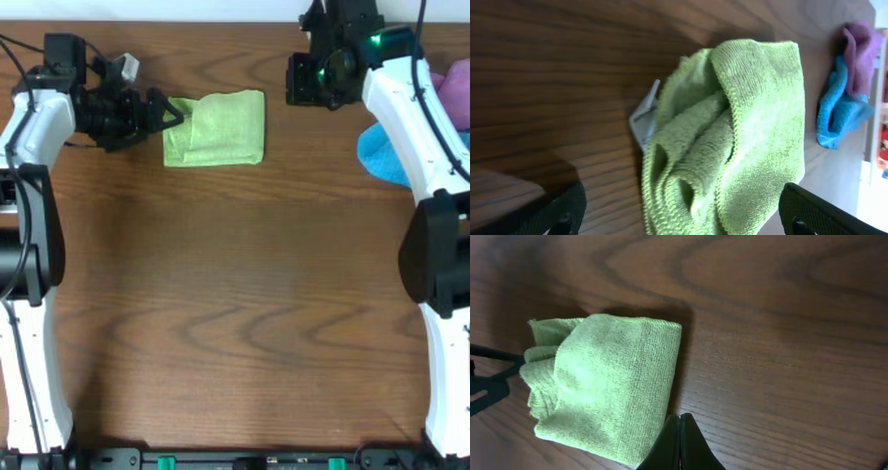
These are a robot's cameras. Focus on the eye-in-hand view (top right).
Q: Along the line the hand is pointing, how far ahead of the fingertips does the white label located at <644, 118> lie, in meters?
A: about 0.038 meters
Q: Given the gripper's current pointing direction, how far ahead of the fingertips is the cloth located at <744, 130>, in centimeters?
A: about 4.0 centimeters
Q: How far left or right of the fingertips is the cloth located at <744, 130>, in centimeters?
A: 3.9 centimeters to the right
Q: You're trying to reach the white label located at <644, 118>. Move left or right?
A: left
